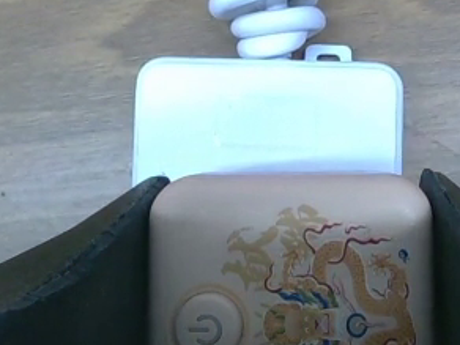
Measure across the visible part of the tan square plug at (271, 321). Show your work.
True size ≈ 5.2 cm
Opposite edges: (150, 323), (431, 320)
Size in pixels = √((431 − 150)² + (323 − 320)²) = 281 px
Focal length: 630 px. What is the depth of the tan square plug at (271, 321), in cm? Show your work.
Distance = focal length × true size ÷ size in pixels = 630 × 5.2 ÷ 281 = 11.7 cm
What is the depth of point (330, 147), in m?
0.16
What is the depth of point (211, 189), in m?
0.12
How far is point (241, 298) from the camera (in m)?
0.12
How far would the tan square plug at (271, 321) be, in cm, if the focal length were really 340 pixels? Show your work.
Distance = focal length × true size ÷ size in pixels = 340 × 5.2 ÷ 281 = 6.3 cm
